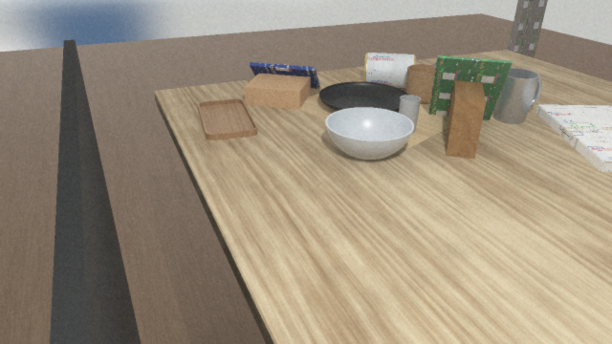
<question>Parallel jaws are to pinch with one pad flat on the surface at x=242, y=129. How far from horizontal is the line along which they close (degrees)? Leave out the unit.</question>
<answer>84</answer>
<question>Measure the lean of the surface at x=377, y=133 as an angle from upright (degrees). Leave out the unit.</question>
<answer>46</answer>
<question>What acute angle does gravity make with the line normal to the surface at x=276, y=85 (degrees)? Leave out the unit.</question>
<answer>2</answer>
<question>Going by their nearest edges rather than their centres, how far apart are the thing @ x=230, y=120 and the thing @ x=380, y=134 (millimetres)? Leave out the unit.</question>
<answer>133</answer>
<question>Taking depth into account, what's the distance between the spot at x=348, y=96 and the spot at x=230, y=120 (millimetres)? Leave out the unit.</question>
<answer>270</answer>
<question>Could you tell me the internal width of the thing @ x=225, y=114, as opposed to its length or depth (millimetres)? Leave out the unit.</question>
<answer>85</answer>
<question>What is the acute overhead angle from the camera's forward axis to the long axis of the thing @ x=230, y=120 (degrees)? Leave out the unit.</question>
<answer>17</answer>
